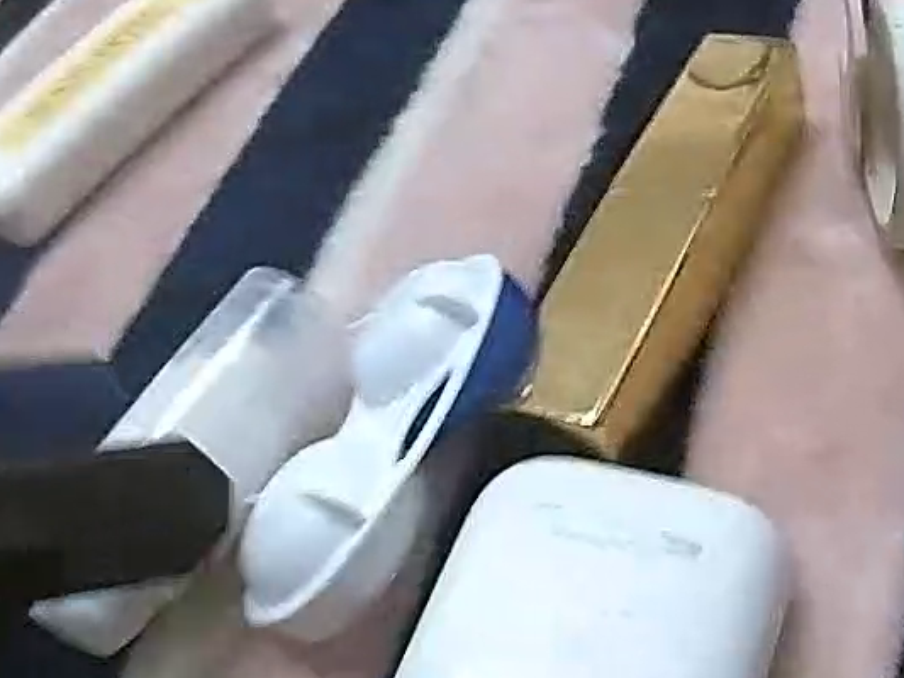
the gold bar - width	2.4 cm.
